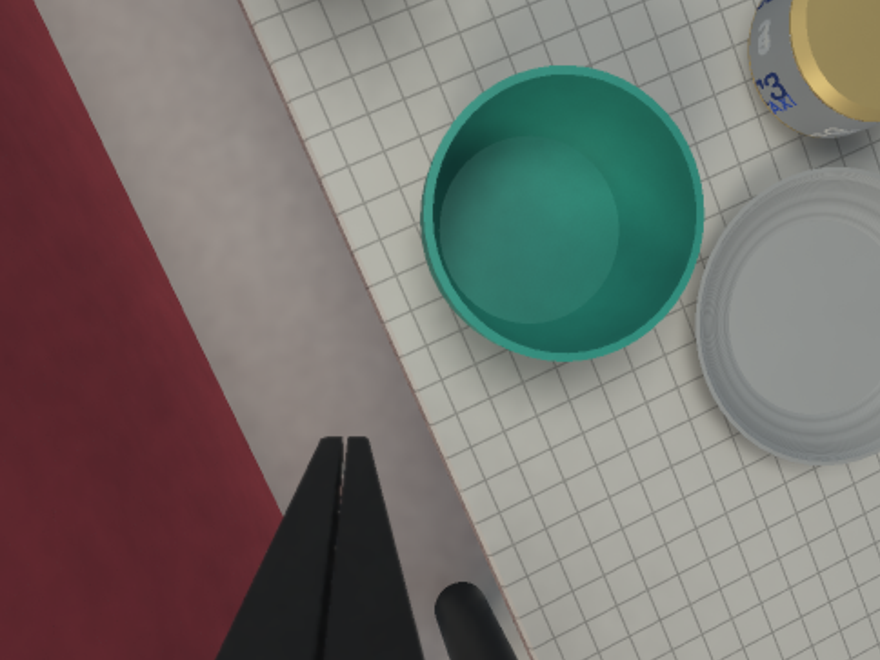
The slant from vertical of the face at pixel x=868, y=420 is 69 deg.
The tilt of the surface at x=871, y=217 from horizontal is 20 deg.
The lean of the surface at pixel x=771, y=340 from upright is 90 deg.
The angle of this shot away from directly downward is 10 deg.
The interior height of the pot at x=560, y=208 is 45 mm.
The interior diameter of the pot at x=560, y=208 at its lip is 108 mm.
